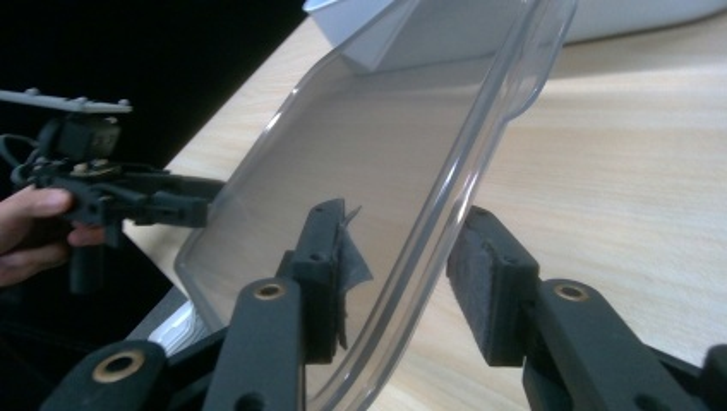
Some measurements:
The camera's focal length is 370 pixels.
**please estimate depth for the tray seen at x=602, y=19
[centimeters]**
Approximately 21.0 cm

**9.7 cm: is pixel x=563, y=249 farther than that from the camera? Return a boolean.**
True

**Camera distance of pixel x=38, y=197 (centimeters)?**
Approximately 26.9 cm

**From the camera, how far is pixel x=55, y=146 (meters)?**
Approximately 0.286 m

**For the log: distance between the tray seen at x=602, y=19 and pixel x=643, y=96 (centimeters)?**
Approximately 5.7 cm

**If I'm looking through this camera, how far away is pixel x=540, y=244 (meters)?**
Approximately 0.166 m

